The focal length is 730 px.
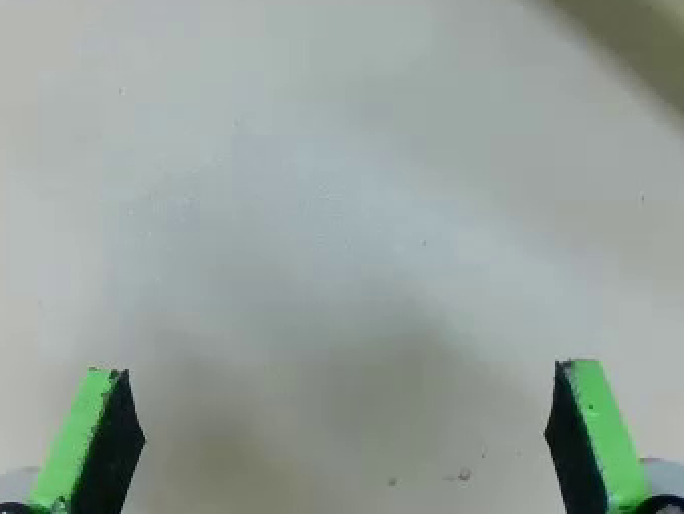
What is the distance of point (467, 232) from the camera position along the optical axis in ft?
0.839

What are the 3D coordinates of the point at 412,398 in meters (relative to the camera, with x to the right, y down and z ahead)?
(0.025, 0.050, 0.254)

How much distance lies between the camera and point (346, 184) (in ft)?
0.818

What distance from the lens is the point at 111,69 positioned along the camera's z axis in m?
0.238

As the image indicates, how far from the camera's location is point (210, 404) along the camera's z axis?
0.804 feet

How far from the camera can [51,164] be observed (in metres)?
0.236

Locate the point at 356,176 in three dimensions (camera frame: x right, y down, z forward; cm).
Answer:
(0.5, -2.8, 25.0)

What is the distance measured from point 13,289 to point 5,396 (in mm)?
38

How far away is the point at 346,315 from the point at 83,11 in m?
0.141

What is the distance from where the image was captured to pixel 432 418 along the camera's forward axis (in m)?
0.256

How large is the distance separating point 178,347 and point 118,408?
110 mm

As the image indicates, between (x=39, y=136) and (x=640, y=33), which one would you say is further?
(x=640, y=33)

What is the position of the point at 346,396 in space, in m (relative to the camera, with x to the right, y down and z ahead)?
(0.001, 0.048, 0.251)

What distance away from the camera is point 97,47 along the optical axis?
237mm

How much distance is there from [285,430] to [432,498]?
0.197 ft

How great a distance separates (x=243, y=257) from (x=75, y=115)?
2.99 inches

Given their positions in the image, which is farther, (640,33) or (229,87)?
(640,33)

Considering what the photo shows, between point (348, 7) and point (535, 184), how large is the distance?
9.3 cm

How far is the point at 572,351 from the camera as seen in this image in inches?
10.33

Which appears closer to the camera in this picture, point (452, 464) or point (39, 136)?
point (39, 136)

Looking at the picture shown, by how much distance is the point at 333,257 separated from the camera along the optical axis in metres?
0.250
